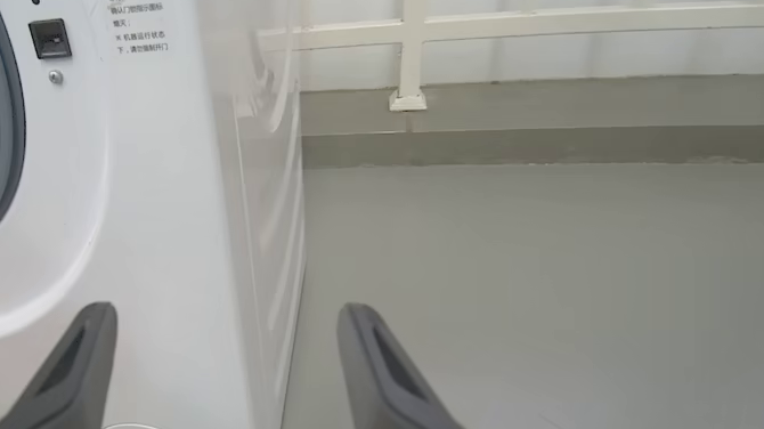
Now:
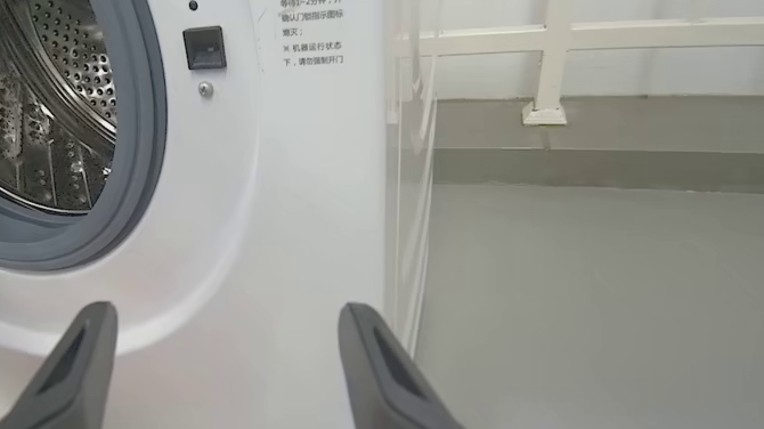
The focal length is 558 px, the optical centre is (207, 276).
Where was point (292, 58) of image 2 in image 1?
[124, 46]
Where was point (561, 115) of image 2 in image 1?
[422, 101]
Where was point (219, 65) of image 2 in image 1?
[65, 54]
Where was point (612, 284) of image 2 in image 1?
[467, 250]
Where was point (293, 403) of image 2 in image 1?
[169, 367]
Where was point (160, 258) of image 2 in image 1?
[32, 240]
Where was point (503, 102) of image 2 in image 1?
[373, 91]
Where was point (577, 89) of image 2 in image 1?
[436, 77]
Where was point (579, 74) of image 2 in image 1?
[437, 64]
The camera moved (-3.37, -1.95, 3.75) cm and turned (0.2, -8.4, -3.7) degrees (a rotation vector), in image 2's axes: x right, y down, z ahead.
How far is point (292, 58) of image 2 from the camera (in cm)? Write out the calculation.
Match in image 1: (124, 46)
Lens distortion: small
With the camera's turn undone = (124, 46) rotated by (-0.2, 8.4, 3.7) degrees = (221, 48)
Parallax in x = 221 - 292 = -71 px
Pixels from centre = 221 - 207 = 14 px
Depth = (focal length · move right - pixels from centre · move ahead) / parallax = (558 · (-3.37) - 14 · 3.75) / (-71) = (-1880.46 - 52.5) / (-71) = -1932.96 / (-71) = 27.2 cm
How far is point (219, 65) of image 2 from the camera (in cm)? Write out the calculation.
Match in image 1: (65, 54)
Lens distortion: small
With the camera's turn undone = (65, 54) rotated by (-0.2, 8.4, 3.7) degrees = (164, 56)
Parallax in x = 164 - 219 = -55 px
Pixels from centre = 164 - 207 = -43 px
Depth = (focal length · move right - pixels from centre · move ahead) / parallax = (558 · (-3.37) - (-43) · 3.75) / (-55) = (-1880.46 - (-161.25)) / (-55) = -1719.21 / (-55) = 31.3 cm
